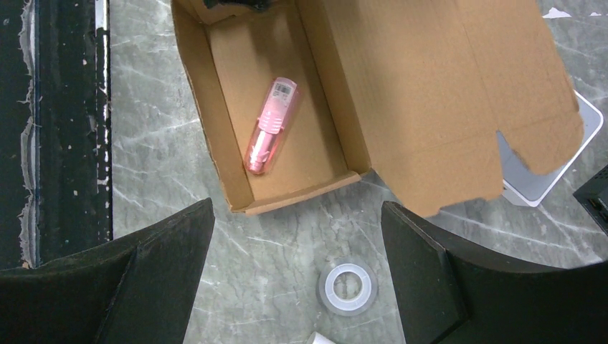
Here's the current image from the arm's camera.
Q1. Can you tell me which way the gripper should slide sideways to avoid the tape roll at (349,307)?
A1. Left.

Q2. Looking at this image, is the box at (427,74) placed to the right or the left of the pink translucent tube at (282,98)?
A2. Right.

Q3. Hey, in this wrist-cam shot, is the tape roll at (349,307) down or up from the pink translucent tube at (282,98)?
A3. Down.

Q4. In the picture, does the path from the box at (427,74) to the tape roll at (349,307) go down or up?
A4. Down.

